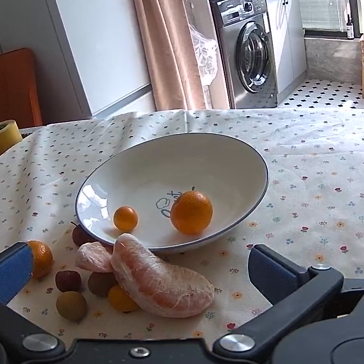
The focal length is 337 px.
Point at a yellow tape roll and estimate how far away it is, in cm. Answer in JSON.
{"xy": [1, 135], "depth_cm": 64.7}
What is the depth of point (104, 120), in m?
0.671
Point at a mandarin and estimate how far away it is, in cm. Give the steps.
Position in the image: (190, 212)
Edges: (177, 230), (206, 196)
Size in the image = sqrt((206 - 177)**2 + (230 - 196)**2) = 45 px
Real size ~ 4.2 cm
Distance = focal length * real size / size in the image = 337 * 4.2 / 45 = 31.5 cm
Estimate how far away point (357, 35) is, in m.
2.110
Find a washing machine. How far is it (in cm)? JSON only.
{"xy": [248, 48], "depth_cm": 179.8}
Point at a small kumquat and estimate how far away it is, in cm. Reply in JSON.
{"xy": [126, 218], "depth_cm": 34.2}
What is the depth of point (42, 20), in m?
1.089
